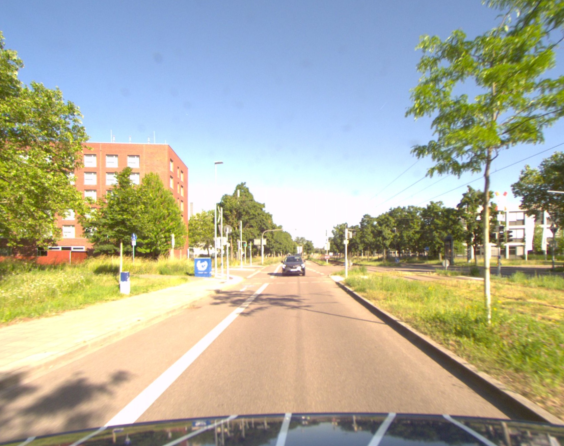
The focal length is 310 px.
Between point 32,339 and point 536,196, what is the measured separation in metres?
39.4

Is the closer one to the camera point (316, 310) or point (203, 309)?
point (316, 310)

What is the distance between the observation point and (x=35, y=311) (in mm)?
8304

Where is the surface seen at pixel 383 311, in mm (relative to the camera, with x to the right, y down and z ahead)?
(2566, 2247, 7514)

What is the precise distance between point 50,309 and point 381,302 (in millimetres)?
9300

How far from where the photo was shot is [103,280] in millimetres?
15976

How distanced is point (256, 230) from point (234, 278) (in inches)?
1118

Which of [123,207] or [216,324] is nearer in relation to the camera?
[216,324]

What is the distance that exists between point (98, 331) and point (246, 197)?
4674 centimetres

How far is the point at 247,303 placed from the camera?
440 inches

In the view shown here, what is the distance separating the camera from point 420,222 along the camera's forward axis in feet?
230

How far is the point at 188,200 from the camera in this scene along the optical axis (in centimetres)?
6860

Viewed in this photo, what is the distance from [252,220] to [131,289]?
38.5 metres

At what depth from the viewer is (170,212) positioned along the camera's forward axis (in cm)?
4504

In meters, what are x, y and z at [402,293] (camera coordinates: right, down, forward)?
(3.97, 2.35, 9.85)

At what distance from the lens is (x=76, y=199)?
18.8 m

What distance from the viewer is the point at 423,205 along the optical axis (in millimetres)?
69895

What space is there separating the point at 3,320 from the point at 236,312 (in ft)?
18.2

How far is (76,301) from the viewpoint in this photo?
10270 millimetres

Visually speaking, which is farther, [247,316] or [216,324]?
[247,316]

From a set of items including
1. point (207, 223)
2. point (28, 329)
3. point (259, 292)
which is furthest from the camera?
point (207, 223)

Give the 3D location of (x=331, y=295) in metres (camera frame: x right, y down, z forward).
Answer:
(1.91, 2.82, 11.63)

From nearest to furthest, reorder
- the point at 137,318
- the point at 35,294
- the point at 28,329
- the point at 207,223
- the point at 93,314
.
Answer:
the point at 28,329 → the point at 137,318 → the point at 93,314 → the point at 35,294 → the point at 207,223
